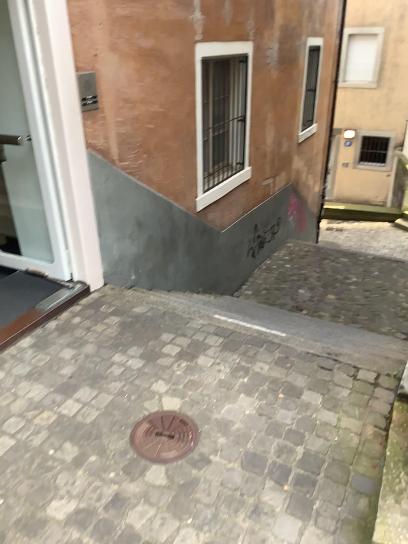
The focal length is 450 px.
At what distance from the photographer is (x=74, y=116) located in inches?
109

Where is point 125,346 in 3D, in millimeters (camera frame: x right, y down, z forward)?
(-456, 471, 2641)

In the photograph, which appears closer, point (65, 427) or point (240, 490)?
point (240, 490)

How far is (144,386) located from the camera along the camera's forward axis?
2307 mm

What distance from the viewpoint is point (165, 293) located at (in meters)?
3.51

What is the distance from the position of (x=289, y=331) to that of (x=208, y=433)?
1.69 meters

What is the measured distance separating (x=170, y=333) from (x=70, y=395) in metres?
0.75

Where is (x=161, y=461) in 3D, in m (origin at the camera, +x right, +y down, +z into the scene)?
(-0.17, 0.81, 1.87)

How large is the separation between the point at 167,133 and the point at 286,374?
92.1 inches

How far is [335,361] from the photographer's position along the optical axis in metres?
2.57

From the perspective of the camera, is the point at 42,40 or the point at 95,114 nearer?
the point at 42,40

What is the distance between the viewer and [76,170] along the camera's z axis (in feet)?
9.41

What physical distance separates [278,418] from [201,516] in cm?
62

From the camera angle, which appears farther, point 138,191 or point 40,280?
point 138,191

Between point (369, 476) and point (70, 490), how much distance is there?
1.18 meters

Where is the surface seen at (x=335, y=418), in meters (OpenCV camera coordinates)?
(0.62, 0.72, 2.11)

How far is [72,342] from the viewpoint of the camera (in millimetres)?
2670

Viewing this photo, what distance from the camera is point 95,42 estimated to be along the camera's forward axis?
9.27ft

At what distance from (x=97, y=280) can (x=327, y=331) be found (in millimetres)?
1906

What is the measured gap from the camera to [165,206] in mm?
4031

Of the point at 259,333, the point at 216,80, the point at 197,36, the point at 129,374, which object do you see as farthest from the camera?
the point at 216,80

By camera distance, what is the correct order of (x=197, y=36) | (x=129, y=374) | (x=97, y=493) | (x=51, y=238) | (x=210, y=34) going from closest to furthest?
1. (x=97, y=493)
2. (x=129, y=374)
3. (x=51, y=238)
4. (x=197, y=36)
5. (x=210, y=34)

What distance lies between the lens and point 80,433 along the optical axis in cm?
201
